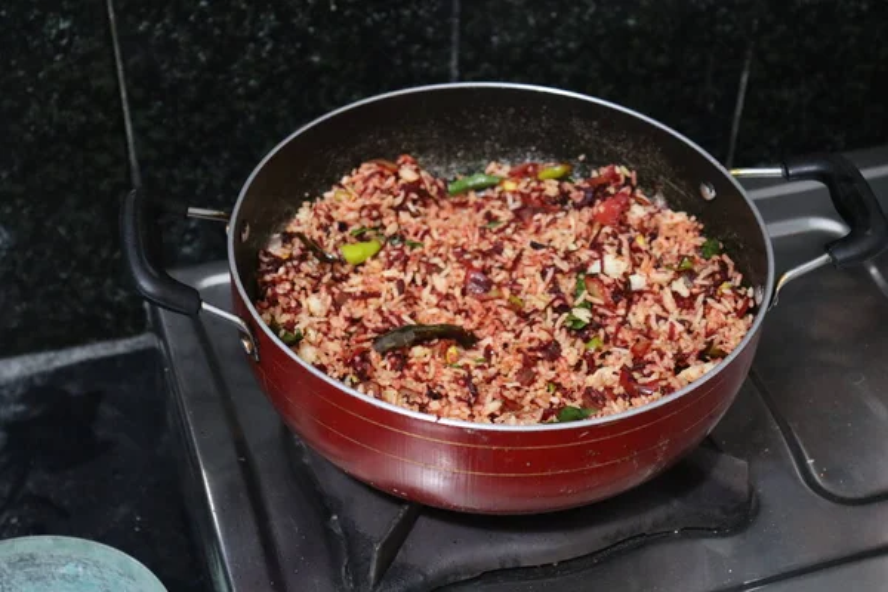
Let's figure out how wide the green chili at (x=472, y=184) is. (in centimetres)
0.8 cm
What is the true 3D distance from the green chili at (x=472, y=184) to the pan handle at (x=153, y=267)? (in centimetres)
20.6 cm
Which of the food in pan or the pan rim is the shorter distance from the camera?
the pan rim
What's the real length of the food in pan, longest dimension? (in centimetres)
23.9 cm
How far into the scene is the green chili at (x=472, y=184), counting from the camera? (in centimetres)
89.9 cm
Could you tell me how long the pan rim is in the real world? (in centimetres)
22.7 cm
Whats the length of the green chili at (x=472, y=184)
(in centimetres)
2.8 cm
